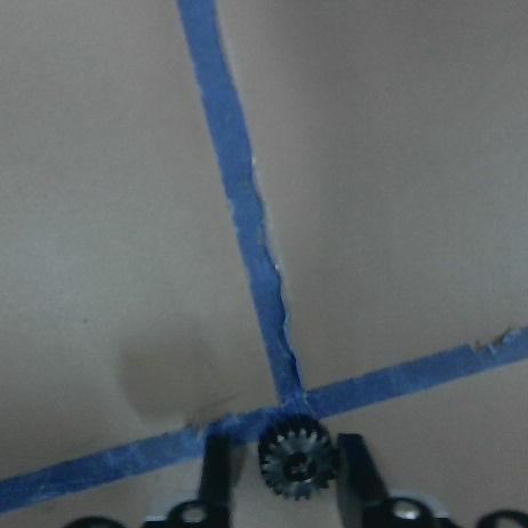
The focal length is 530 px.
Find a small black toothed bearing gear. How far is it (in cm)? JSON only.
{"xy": [297, 456], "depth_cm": 15.4}
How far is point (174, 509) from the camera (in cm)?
11.5
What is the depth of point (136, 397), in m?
0.153
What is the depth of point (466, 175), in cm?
15.1
